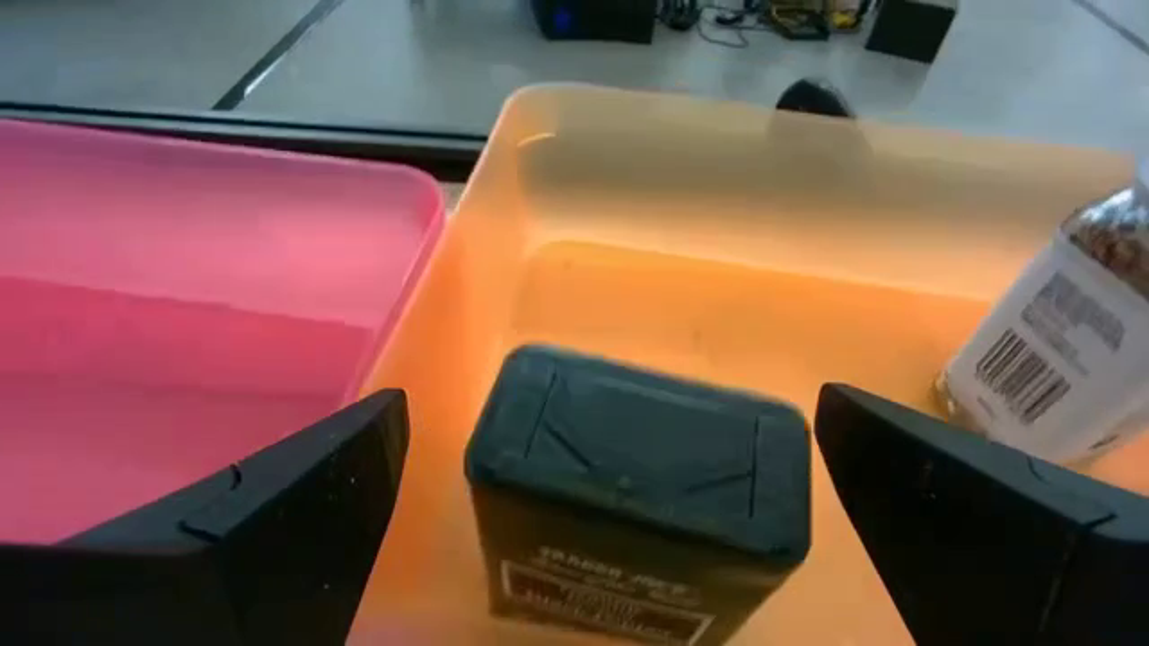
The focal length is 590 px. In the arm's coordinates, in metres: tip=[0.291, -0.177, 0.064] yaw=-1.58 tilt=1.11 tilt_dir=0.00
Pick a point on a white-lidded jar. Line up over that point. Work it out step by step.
White-lidded jar: pixel (1043, 384)
Going straight down, the gripper lands at: (628, 417)
Offset right in the image: about 0.129 m
Offset up in the image: about 0.042 m
Image right, in the arm's axes = (cos(yaw), sin(yaw)) = (cos(-1.58), sin(-1.58)) = (-0.009, -1.000)
Image up, in the arm's axes = (-sin(yaw), cos(yaw)) = (1.000, -0.009)
Move = offset right * image right + offset up * image up = 0.129 * (-0.009, -1.000) + 0.042 * (1.000, -0.009) = (0.041, -0.129) m
New position = tip + move = (0.291, -0.177) + (0.041, -0.129) = (0.332, -0.306) m
Distance to move = sqrt(0.041^2 + (-0.129)^2) = 0.135 m
Already lined up (within 0.02 m)? 0.135 >= 0.02, so no
